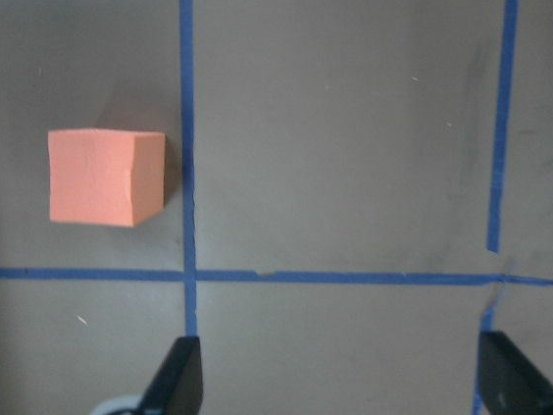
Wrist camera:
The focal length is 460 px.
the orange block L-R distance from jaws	Left: 144 mm
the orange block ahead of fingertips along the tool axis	146 mm
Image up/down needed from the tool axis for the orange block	Up
